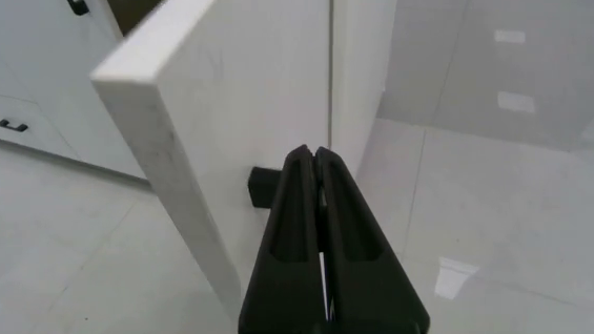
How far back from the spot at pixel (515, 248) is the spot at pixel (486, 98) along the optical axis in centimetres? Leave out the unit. 20.4
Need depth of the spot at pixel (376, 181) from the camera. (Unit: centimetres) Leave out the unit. 101.5
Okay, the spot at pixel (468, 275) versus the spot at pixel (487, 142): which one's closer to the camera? spot at pixel (468, 275)
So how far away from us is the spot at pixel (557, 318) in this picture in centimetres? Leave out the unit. 72.8
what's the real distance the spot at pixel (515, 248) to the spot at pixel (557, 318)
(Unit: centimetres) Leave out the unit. 16.7
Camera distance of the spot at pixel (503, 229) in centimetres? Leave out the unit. 87.8
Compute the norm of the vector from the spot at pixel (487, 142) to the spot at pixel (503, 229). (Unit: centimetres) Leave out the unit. 33.1
